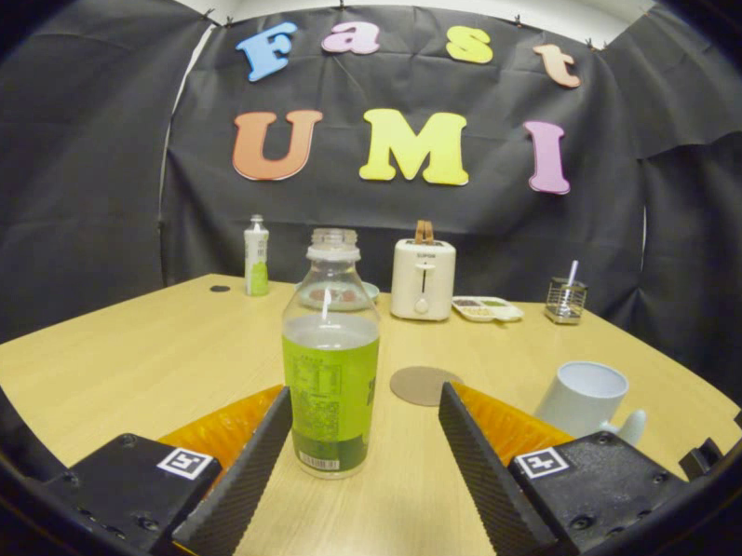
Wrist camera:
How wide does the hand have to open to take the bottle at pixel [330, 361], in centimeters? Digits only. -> 5.3
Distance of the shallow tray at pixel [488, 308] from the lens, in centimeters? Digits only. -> 62.7
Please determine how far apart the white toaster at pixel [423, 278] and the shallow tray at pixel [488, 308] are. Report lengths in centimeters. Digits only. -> 19.0
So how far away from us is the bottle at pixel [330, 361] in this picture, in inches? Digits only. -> 5.9
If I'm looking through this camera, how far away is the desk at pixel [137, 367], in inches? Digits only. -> 10.4
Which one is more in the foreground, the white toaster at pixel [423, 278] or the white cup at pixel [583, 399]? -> white cup
